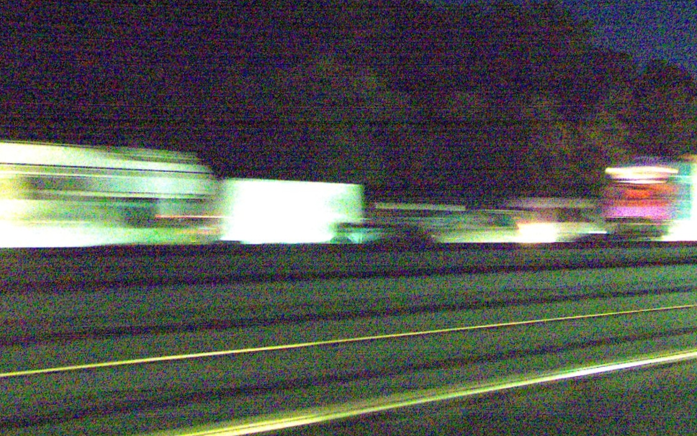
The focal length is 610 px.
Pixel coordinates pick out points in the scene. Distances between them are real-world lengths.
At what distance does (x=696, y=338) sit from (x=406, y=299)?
9.15ft

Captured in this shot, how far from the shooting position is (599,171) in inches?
2943

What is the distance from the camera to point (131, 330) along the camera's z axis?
2685 mm

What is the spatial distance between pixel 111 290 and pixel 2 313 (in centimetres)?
40

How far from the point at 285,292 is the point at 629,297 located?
8.86 feet

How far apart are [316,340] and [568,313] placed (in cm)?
184

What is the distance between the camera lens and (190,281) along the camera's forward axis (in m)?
2.94

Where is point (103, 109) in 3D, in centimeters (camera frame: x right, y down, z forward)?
(-2499, -1067, 6329)

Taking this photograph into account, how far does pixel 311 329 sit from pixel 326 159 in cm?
4879

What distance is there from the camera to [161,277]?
2.89m

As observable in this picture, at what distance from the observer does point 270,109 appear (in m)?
56.6

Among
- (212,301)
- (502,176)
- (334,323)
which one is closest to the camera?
(212,301)

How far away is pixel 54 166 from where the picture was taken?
16.2 metres

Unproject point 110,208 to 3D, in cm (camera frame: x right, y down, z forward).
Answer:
(-540, -20, 1409)

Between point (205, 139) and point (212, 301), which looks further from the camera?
point (205, 139)

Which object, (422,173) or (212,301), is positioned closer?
(212,301)

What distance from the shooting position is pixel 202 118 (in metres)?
53.1

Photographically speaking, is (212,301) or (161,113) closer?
(212,301)

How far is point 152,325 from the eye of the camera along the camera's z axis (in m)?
2.71

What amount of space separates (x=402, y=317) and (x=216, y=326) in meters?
1.01

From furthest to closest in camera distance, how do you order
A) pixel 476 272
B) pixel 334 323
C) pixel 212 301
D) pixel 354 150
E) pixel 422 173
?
1. pixel 422 173
2. pixel 354 150
3. pixel 476 272
4. pixel 334 323
5. pixel 212 301

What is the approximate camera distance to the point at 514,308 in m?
3.74

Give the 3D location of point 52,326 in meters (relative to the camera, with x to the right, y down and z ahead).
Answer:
(-1.22, 0.43, 2.55)
